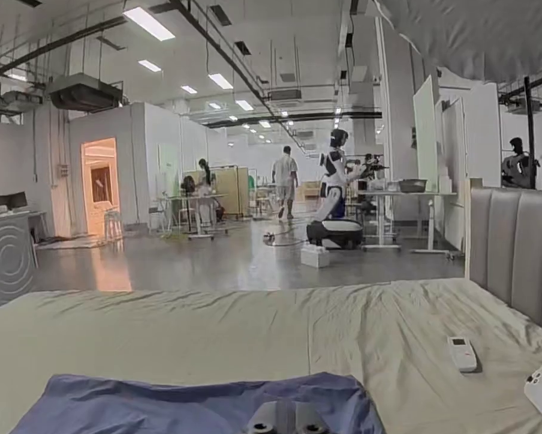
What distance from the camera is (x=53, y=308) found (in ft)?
3.65

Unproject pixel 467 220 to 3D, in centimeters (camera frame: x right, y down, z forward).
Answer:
(72.7, -0.3, 112.7)

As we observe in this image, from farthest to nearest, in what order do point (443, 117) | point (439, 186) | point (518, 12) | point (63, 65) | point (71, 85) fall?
point (63, 65) > point (71, 85) > point (443, 117) > point (439, 186) > point (518, 12)

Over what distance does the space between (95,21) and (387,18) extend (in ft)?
24.85

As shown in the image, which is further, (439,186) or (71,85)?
(71,85)

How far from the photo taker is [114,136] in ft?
24.11

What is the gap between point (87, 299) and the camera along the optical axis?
1211mm

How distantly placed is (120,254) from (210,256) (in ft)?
5.72

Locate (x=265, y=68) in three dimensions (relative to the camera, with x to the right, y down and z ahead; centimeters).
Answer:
(-16.3, -397.5, 860.9)

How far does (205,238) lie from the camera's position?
6.02m

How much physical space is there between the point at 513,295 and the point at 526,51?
0.87m

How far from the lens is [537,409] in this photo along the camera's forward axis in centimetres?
39.6

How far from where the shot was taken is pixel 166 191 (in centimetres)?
774.9

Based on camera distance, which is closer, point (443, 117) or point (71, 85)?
point (443, 117)

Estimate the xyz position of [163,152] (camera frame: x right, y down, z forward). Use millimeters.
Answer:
(-2541, -1554, 7792)

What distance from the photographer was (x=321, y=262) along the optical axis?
3416 millimetres

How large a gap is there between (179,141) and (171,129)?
0.36 m

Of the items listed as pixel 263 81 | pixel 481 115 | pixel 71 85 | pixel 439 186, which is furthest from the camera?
pixel 263 81

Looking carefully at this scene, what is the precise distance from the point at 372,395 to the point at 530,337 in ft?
1.49

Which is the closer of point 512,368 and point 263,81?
point 512,368

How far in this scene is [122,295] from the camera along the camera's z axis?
124.3 cm

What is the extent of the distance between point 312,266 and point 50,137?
7.01 metres

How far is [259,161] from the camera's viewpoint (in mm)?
8093
